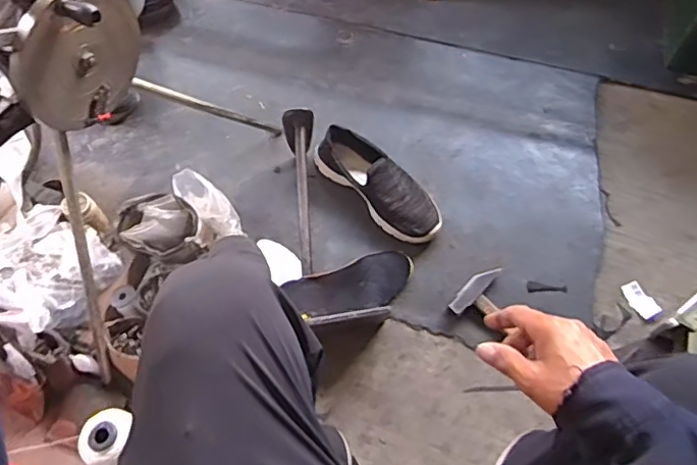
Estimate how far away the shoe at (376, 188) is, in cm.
105.0
